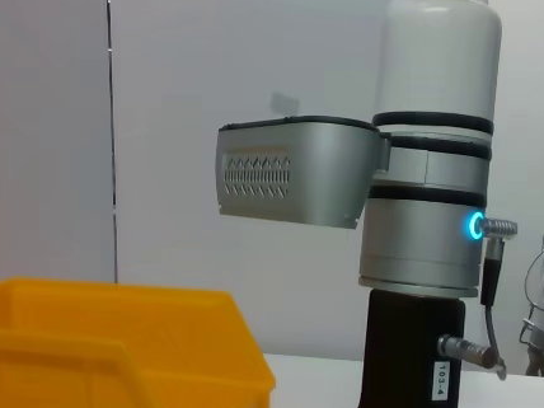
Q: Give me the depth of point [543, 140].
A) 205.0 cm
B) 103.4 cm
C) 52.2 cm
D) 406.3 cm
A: A
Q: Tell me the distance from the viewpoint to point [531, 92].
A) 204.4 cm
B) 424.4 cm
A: A
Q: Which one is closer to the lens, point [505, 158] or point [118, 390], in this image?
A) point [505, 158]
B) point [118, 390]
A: B
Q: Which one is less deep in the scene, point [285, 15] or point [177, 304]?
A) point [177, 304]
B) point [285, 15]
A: A
